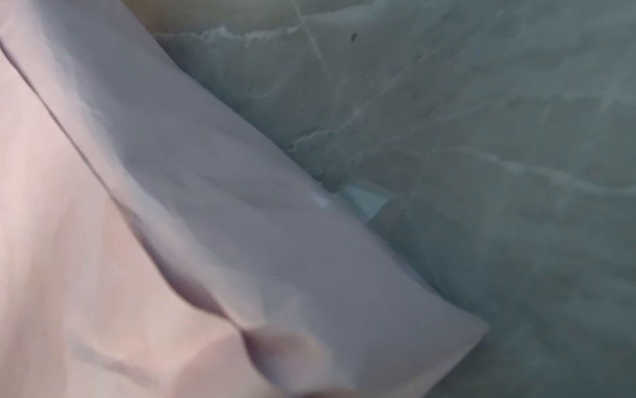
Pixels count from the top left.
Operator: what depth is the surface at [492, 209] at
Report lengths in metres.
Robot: 0.109 metres
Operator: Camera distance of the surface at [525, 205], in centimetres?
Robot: 10.6 centimetres
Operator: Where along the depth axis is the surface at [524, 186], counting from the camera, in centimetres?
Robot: 10.6 centimetres
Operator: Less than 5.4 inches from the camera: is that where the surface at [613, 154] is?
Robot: yes
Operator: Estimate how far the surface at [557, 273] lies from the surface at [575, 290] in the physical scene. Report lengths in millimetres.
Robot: 4 millimetres
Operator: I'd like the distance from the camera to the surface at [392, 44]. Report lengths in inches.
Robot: 5.1 inches
